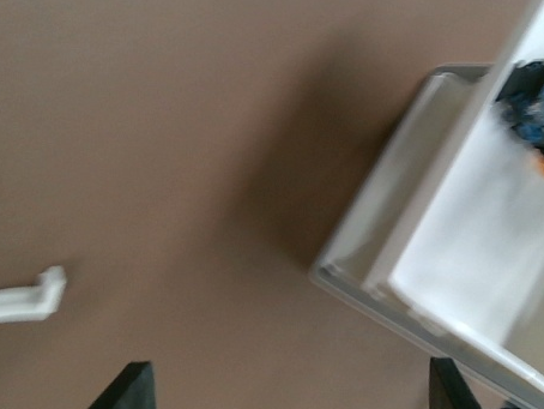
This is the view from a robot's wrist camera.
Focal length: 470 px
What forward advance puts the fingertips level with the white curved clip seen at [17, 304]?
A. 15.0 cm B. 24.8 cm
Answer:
A. 15.0 cm
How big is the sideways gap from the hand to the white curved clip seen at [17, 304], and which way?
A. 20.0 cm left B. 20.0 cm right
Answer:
A. 20.0 cm left
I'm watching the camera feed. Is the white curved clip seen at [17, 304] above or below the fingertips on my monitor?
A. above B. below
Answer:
A. above
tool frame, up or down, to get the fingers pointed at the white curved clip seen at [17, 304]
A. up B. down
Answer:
B. down
